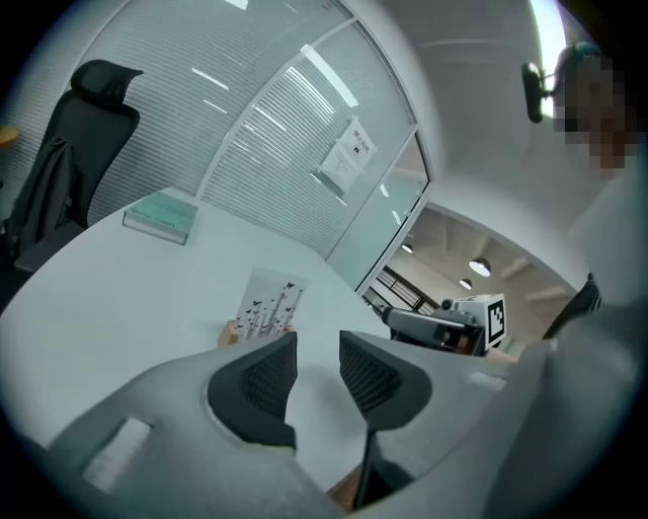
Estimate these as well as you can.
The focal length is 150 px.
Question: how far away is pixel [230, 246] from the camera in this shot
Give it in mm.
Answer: I'd estimate 460 millimeters.

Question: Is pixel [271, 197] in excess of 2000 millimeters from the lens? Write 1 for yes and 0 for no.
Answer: 0

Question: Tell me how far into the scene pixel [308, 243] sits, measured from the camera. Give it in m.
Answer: 1.200 meters, roughly.

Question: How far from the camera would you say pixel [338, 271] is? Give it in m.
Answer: I'd estimate 1.710 meters.

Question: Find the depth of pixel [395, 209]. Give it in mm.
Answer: 1691 millimeters from the camera.

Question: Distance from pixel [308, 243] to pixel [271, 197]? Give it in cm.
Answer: Just about 46.1 centimeters.

